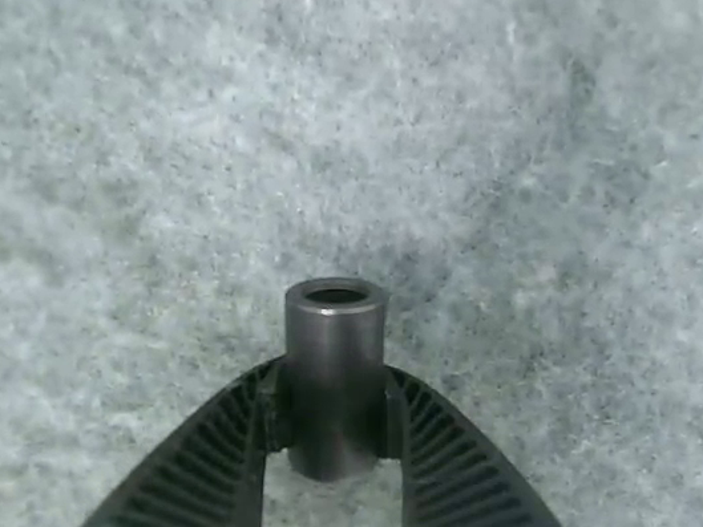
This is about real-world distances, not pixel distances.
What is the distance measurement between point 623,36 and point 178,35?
0.108 metres

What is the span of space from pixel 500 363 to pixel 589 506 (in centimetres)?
4.2

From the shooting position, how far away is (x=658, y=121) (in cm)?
15.1

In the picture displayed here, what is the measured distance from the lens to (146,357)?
131 mm

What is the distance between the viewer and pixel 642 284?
0.485 ft

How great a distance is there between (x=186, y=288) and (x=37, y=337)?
0.103 feet

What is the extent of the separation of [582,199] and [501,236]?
2.3 cm

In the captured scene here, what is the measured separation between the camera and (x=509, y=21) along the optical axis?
5.79 inches

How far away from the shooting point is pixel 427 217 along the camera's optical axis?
14.2 centimetres

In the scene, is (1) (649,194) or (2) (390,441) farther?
(1) (649,194)

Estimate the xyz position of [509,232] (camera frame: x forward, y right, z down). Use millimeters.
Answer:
(144, 38, -7)

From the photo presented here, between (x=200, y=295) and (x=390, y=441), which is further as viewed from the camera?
(x=200, y=295)

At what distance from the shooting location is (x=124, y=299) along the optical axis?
0.131m

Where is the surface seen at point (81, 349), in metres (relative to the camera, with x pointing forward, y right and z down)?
(0.129, -0.057, 0.018)

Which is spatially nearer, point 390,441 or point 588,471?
point 390,441

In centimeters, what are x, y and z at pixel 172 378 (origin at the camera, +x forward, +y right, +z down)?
(13.1, -3.9, 2.5)

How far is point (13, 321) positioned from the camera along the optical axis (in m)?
0.128

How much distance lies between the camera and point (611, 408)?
0.145 m

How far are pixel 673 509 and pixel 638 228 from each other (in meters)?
0.071

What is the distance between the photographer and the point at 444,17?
14.5 centimetres

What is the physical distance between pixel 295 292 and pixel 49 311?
5.4 centimetres
